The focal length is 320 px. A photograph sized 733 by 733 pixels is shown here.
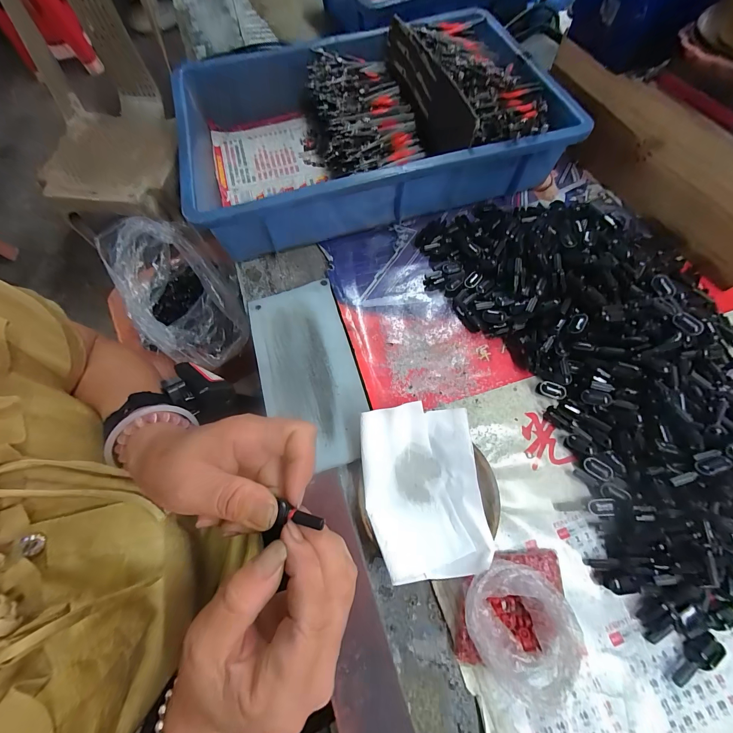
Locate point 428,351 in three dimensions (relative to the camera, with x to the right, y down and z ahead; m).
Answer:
(0.063, -0.015, 0.326)

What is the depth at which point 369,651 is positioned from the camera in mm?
232

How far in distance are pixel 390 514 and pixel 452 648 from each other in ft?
0.328

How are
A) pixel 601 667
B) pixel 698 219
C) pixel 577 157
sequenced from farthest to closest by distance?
pixel 577 157 > pixel 698 219 > pixel 601 667

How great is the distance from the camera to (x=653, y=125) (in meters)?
0.332

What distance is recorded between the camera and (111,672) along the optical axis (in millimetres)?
196

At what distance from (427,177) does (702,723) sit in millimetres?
479

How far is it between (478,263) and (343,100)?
273 millimetres

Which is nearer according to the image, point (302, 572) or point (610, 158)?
point (302, 572)

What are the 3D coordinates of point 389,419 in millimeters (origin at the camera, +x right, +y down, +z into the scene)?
(20, 45, 272)

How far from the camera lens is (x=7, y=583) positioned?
172 mm

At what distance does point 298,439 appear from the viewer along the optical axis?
0.185m

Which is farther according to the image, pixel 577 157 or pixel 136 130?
pixel 136 130

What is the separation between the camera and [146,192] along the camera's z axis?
0.835 meters

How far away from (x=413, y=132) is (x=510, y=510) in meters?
0.431

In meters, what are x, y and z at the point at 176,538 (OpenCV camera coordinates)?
(-0.155, 0.140, 0.259)

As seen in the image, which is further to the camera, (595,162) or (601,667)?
(595,162)

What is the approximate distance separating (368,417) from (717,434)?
11.28 inches

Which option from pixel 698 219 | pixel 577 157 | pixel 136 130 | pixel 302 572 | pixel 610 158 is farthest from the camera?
pixel 136 130

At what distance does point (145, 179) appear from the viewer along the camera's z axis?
2.760 feet

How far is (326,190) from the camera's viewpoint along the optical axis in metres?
0.315

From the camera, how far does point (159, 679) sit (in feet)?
0.802

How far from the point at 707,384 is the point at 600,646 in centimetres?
22.7
